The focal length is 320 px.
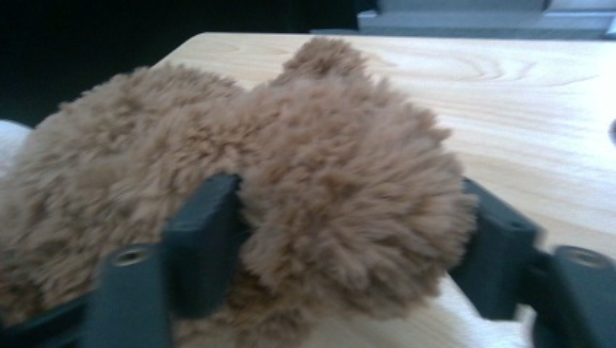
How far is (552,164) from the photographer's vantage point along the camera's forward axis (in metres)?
0.169

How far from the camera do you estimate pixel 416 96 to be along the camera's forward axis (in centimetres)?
24.1

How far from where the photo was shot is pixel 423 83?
0.248m

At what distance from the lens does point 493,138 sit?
19.3cm

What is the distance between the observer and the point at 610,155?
0.162 meters

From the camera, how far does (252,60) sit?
380 mm

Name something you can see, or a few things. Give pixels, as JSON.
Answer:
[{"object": "round fluffy limb", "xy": [349, 131]}]

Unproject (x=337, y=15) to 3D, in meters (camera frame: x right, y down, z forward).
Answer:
(0.128, -0.669, 1.324)

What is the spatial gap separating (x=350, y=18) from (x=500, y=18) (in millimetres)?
636

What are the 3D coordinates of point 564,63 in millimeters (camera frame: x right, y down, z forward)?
(176, -76, 215)

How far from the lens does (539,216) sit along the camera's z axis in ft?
0.504

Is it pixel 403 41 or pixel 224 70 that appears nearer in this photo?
pixel 403 41

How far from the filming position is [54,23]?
2.391ft

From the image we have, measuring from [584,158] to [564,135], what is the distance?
1.9 cm

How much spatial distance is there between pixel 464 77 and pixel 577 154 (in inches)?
3.81

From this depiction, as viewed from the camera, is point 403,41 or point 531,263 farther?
point 403,41

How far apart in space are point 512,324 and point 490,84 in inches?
6.49

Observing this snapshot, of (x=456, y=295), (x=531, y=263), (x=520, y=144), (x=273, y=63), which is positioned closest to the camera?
(x=531, y=263)
